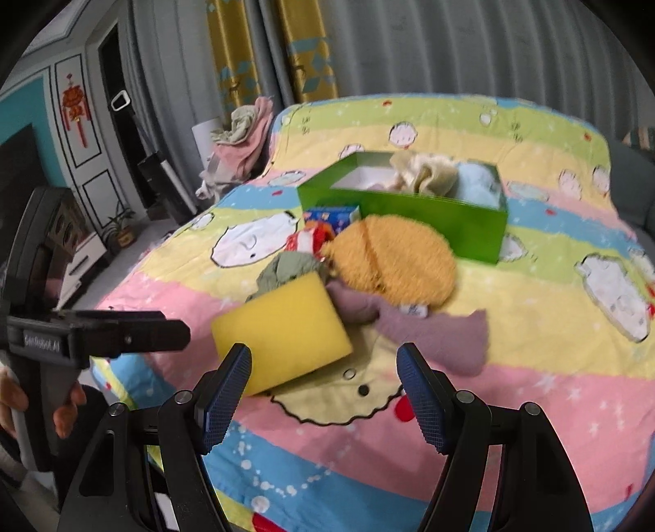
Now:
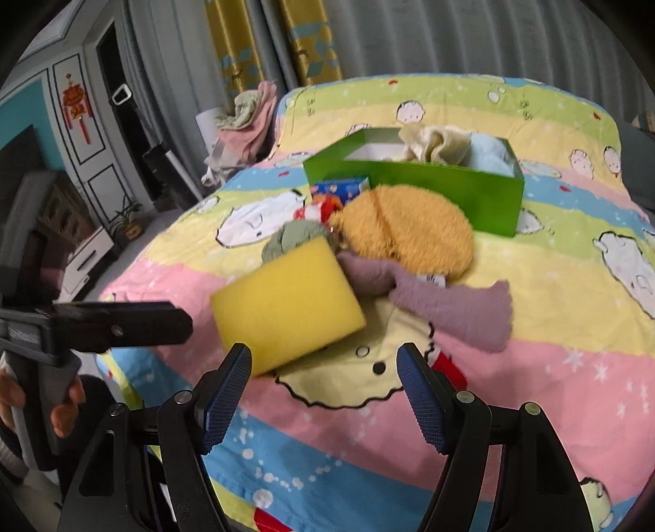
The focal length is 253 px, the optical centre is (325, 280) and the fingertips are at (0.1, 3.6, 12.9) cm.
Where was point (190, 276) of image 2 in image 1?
[186, 294]
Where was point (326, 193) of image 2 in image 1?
[318, 220]
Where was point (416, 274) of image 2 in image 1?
[400, 305]
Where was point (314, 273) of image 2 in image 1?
[306, 306]
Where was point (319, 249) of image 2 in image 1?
[311, 284]
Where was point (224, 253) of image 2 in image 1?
[219, 273]
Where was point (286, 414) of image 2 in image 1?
[280, 429]
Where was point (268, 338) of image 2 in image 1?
[263, 362]
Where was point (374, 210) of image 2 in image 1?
[363, 243]
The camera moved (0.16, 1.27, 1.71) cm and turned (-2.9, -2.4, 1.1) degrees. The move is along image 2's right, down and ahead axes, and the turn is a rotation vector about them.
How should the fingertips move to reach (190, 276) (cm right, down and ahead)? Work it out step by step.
Same point in image 1: (186, 294)
Lens distortion: too large to triangulate
Depth by eye ≈ 30.3 cm
Right of the camera ≈ -17.9 cm
Down from the camera ≈ -0.6 cm
From the fingertips = (right, down, depth) - fingertips = (-17.9, -0.6, 30.3) - (0.1, 3.6, 12.9) = (-18.0, -4.2, 17.4) cm
Is that point where the fingertips would close? no
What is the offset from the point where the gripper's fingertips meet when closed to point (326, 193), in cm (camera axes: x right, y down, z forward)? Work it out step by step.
Same point in image 1: (318, 220)
Lens distortion: too large to triangulate
Depth by eye ≈ 29.0 cm
Right of the camera ≈ 0.2 cm
Down from the camera ≈ -10.3 cm
From the fingertips = (right, down, depth) - fingertips = (0.2, -10.3, 29.0) - (0.1, 3.6, 12.9) = (0.1, -13.9, 16.1) cm
Is that point where the fingertips would close? no
